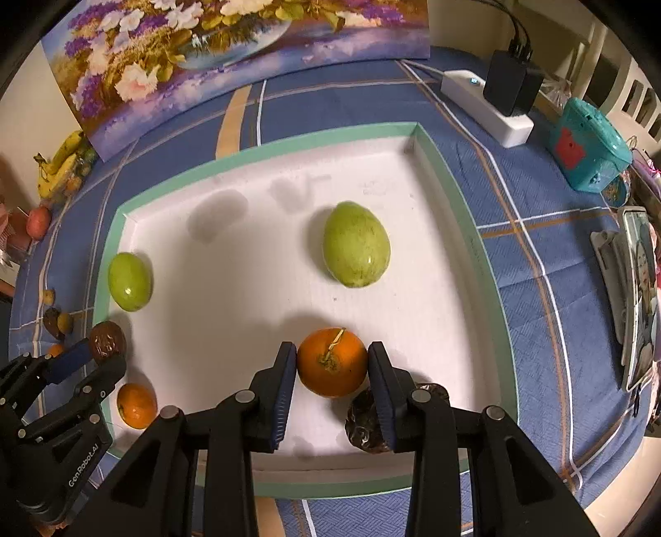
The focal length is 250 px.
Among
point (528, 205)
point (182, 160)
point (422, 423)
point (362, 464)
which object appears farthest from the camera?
point (182, 160)

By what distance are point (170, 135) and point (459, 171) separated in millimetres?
357

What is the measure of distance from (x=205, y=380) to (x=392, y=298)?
0.448 ft

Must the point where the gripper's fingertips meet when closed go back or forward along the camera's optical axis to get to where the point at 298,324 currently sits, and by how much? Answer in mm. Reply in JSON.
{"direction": "forward", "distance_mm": 26}

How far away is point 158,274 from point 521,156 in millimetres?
364

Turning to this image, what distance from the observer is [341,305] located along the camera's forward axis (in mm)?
155

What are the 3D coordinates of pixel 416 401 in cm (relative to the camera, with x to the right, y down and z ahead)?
(2.8, 3.8, 7.2)

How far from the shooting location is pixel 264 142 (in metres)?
0.21

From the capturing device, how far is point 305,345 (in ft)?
0.38

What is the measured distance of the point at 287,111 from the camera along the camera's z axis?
0.22 m

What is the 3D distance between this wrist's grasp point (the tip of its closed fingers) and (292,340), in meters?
0.03

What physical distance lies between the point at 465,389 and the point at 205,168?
253 millimetres

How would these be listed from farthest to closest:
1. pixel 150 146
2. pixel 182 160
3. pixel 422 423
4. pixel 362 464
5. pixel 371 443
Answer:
pixel 150 146
pixel 182 160
pixel 362 464
pixel 371 443
pixel 422 423

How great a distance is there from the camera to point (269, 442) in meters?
0.06

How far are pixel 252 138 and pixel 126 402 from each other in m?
0.26

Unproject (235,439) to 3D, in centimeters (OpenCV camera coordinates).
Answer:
(-2.6, 4.2, 5.6)

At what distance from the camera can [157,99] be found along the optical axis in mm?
245

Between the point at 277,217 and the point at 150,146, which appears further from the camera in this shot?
the point at 150,146

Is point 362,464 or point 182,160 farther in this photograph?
point 182,160

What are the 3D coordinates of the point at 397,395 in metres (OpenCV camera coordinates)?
(0.023, 0.037, 0.076)

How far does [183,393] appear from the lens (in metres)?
0.15

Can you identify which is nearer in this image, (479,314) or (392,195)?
(479,314)

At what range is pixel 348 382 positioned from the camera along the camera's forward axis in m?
0.11

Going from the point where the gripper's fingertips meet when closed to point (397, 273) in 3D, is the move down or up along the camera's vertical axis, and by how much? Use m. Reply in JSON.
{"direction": "up", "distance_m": 0.043}

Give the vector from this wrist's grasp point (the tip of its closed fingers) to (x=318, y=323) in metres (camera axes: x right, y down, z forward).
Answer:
(-0.008, -0.012, 0.024)

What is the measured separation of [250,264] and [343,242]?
0.08 m

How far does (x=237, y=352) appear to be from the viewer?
0.15m
